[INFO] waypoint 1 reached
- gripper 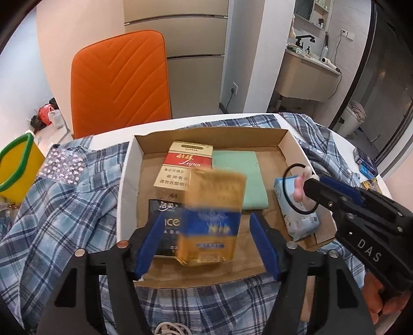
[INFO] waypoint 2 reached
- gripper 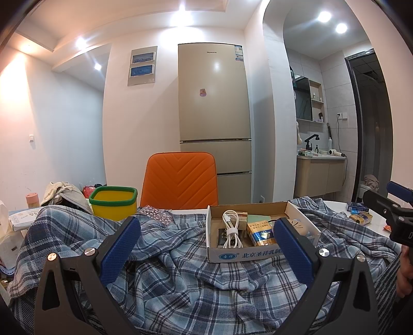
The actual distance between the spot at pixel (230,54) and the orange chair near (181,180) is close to 1049 mm.
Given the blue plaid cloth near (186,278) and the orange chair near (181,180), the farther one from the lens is the orange chair.
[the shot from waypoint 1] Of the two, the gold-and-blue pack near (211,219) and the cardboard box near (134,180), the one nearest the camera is the gold-and-blue pack.
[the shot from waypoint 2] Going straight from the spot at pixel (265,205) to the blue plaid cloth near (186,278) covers 306 mm.
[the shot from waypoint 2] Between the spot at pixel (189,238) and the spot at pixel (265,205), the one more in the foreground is the spot at pixel (189,238).
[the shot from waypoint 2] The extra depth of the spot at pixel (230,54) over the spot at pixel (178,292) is 806 mm.
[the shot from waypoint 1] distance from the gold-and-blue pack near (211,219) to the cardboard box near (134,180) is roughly 113 mm
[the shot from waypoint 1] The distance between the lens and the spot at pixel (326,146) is 268 mm.
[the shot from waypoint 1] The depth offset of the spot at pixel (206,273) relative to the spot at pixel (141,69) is -199 mm.
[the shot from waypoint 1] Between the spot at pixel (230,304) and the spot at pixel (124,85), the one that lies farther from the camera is the spot at pixel (124,85).
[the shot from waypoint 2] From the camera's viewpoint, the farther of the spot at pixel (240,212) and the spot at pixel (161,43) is the spot at pixel (161,43).
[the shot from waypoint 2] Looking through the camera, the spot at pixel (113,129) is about 1480 mm away.
